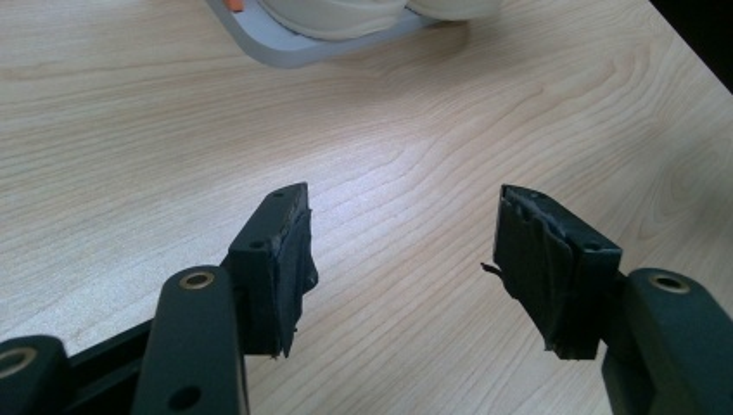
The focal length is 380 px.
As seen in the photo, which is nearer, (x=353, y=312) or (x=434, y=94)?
(x=353, y=312)

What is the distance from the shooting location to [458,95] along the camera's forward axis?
25.0cm

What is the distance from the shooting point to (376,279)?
0.172 m

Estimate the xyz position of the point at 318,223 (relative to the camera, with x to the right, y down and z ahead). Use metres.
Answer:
(-0.022, 0.007, 0.172)

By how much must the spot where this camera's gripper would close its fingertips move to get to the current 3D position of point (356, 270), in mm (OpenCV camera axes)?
(-14, 26, 58)

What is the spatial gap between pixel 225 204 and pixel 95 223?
0.046 meters

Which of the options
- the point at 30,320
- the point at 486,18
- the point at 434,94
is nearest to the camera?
the point at 30,320

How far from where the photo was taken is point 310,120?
19.4 centimetres

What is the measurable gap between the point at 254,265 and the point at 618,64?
427mm

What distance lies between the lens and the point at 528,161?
0.819 ft

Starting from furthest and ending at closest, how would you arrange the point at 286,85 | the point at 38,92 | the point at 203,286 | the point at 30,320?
the point at 286,85 → the point at 38,92 → the point at 30,320 → the point at 203,286

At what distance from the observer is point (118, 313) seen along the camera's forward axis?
129mm

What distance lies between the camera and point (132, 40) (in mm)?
174

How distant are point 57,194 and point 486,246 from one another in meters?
0.193

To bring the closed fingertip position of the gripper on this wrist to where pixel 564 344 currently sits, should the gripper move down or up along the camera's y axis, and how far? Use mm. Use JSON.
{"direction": "down", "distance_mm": 27}

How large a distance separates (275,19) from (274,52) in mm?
21

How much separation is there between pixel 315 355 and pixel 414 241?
73 millimetres

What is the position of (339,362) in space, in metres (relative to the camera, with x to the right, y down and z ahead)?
(-0.011, 0.062, 0.151)

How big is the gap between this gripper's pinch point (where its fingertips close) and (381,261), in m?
0.069

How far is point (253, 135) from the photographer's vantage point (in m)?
0.177

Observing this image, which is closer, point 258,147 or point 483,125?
point 258,147

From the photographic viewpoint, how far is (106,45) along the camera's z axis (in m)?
0.168

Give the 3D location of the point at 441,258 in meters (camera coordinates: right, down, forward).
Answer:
(0.038, 0.026, 0.190)

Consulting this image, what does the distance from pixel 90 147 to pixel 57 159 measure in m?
0.011

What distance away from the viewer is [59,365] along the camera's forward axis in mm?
51

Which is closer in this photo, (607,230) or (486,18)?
(607,230)

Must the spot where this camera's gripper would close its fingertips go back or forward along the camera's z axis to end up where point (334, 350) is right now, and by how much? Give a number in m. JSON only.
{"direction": "forward", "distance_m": 0.040}
